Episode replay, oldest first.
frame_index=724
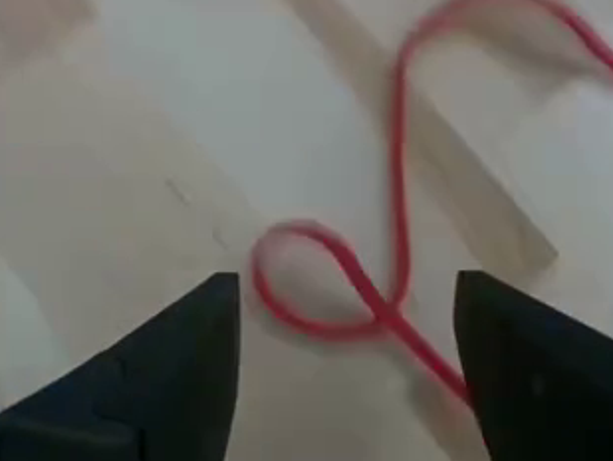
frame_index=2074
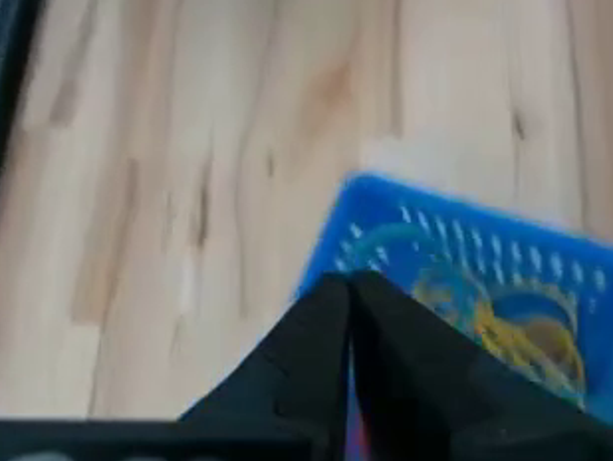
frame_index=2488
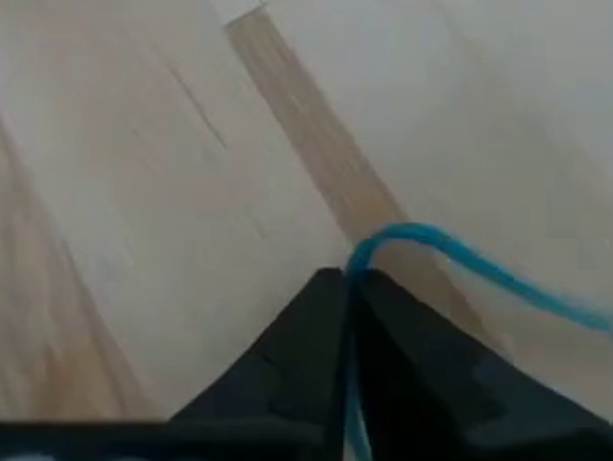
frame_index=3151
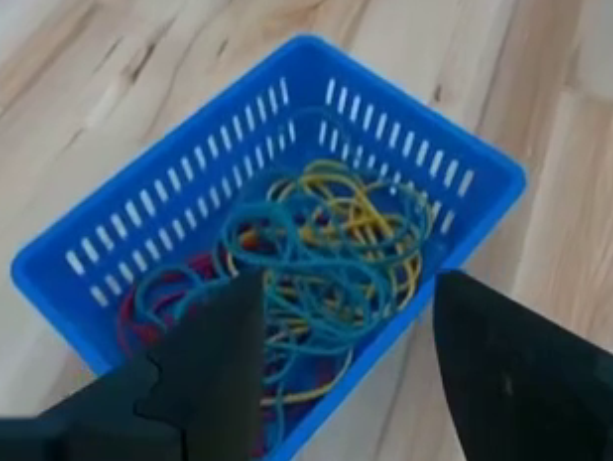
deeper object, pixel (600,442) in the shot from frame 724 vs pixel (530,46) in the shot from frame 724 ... Pixel (530,46) in the shot from frame 724
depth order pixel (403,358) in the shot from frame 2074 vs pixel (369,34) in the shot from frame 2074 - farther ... Pixel (369,34) in the shot from frame 2074
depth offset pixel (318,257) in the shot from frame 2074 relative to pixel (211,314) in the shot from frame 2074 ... -7.4 cm
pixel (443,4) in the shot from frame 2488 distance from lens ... 11.0 cm
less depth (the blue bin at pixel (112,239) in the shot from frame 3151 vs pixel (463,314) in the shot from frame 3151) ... Pixel (463,314) in the shot from frame 3151
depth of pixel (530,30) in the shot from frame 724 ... 14.0 cm
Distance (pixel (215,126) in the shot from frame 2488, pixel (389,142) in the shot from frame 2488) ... 3.0 cm
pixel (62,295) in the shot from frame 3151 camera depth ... 23.2 cm
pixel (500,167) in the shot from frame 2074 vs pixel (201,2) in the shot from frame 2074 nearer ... Pixel (500,167) in the shot from frame 2074
